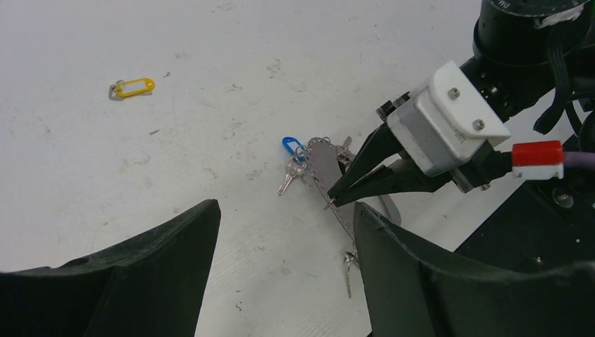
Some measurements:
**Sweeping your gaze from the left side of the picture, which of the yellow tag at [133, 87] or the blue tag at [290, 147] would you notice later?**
the blue tag

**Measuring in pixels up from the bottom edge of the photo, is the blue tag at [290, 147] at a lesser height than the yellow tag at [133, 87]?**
yes

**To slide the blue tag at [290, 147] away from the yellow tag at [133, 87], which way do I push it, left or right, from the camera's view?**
right

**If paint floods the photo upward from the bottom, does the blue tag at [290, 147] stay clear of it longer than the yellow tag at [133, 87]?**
no

